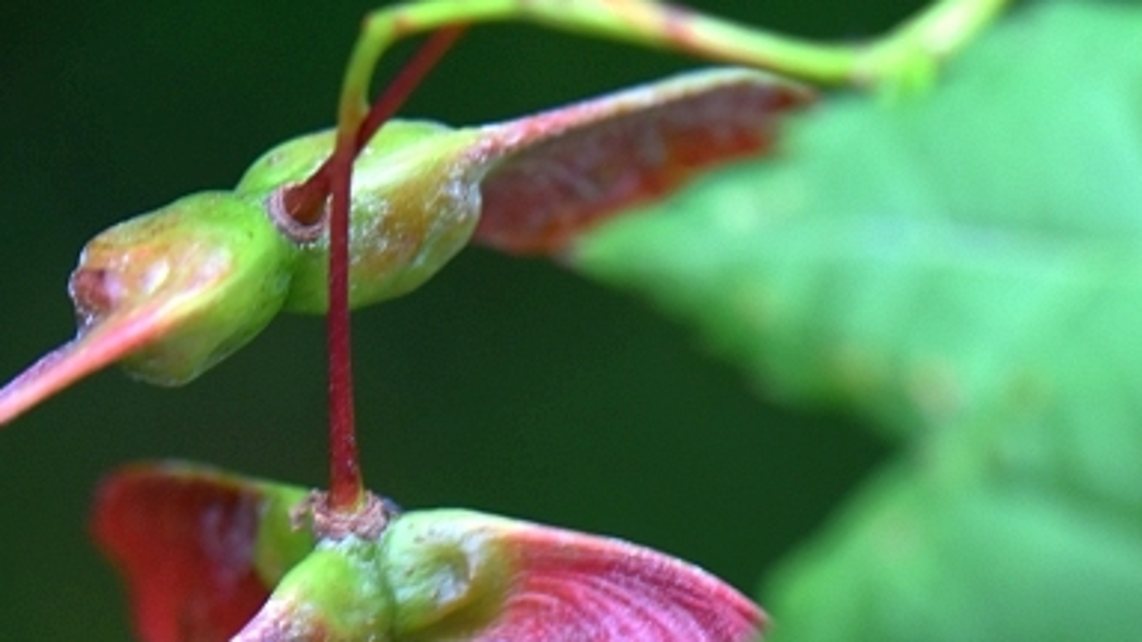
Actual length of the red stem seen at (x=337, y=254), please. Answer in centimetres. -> Roughly 1.3 centimetres
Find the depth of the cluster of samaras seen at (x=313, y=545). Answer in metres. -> Roughly 0.095 metres
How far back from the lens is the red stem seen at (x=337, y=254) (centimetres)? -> Roughly 9.0 centimetres
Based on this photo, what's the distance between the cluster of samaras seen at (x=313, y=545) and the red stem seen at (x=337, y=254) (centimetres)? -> Roughly 0.9 centimetres
